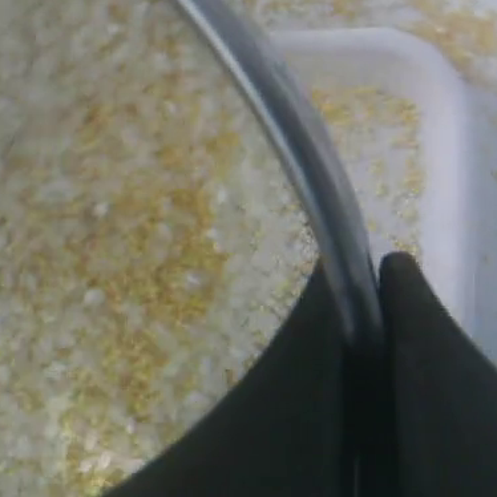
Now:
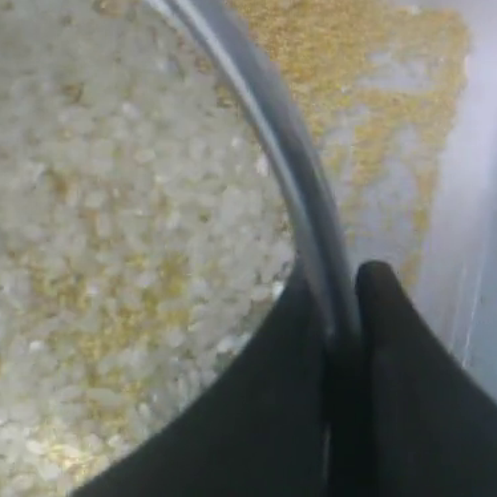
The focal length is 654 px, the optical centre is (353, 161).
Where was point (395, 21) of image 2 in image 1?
[339, 111]
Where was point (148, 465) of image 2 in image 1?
on the gripper
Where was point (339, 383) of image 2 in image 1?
on the gripper
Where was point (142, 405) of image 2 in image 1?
hidden
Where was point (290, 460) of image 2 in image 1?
on the gripper
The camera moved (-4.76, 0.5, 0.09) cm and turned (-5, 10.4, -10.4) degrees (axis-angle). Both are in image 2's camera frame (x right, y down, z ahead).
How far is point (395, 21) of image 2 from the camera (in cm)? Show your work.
Match in image 1: (339, 111)
Lens distortion: small
Corrected for the turn = (339, 111) rotated by (5, -10.4, 10.4) degrees = (233, 39)
Shift in x = 233 − 395 = -162 px
Pixels from centre = 233 − 353 = -120 px
Depth = (focal length × move right − pixels from centre × move ahead) ÷ shift = (654 × (-4.76) − (-120) × 0.09) ÷ (-162) = (-3113.04 − (-10.8)) ÷ (-162) = -3102.24 ÷ (-162) = 19.1 cm
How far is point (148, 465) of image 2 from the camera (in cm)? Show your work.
Match in image 1: it moves with the camera, so can't triangulate
Estimated depth ≈ 6.4 cm
